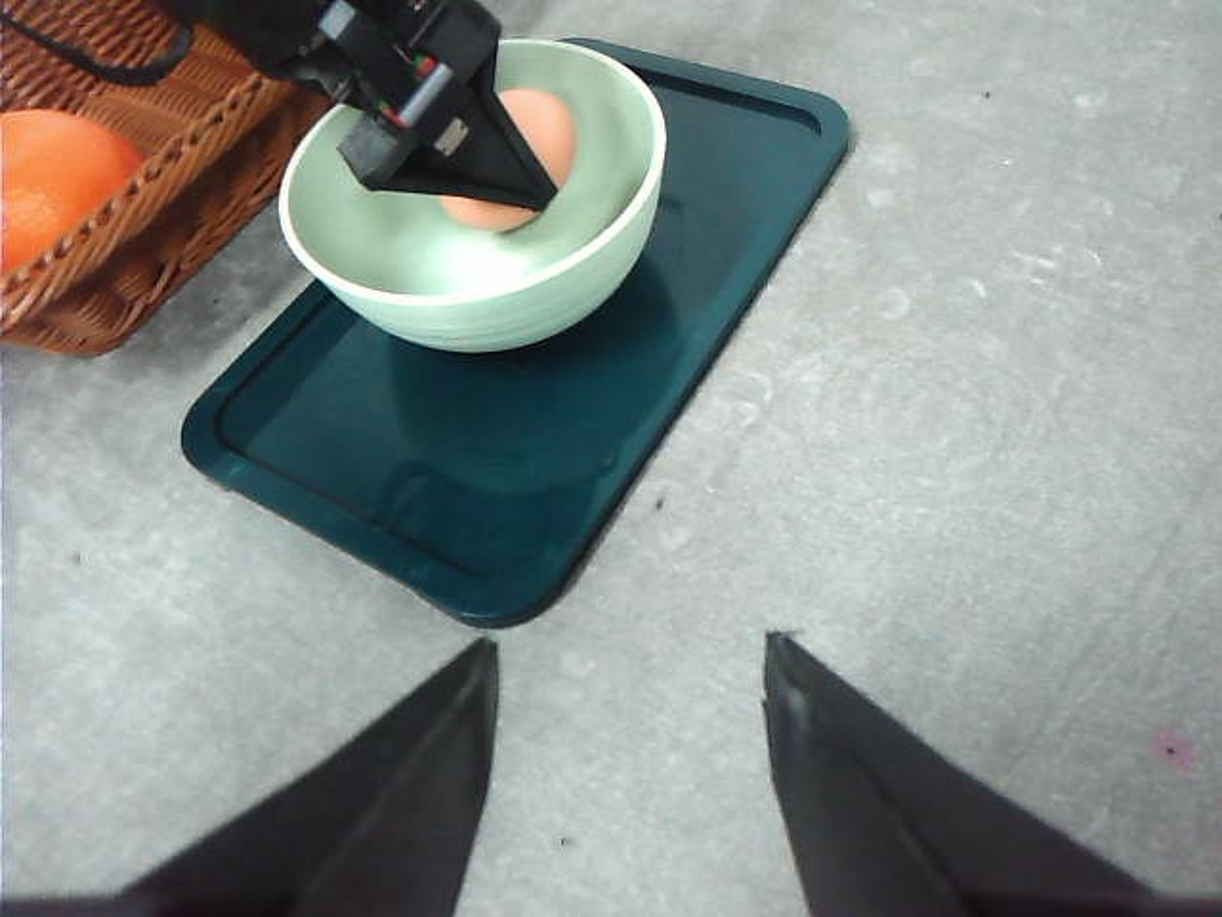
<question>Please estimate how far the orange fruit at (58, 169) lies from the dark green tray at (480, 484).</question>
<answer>19.3 centimetres</answer>
